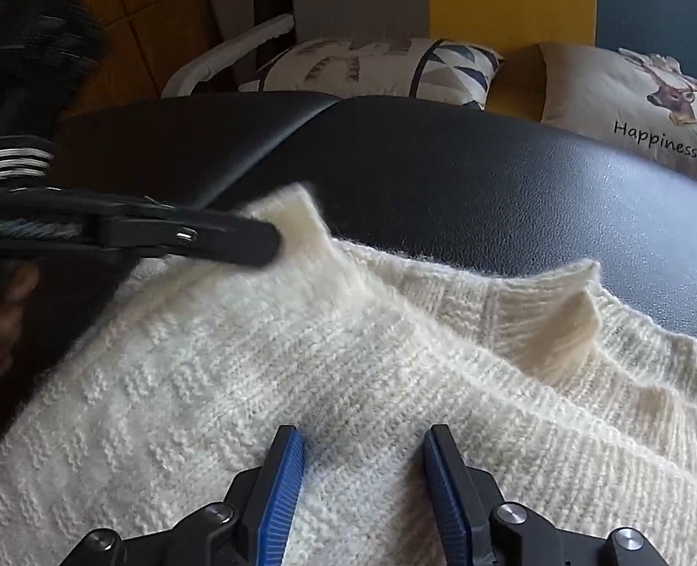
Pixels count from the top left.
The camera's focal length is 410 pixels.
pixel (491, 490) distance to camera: 8 cm.
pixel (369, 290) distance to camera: 16 cm.
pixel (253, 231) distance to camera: 16 cm.
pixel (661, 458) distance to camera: 10 cm.
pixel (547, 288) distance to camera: 15 cm.
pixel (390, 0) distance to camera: 80 cm.
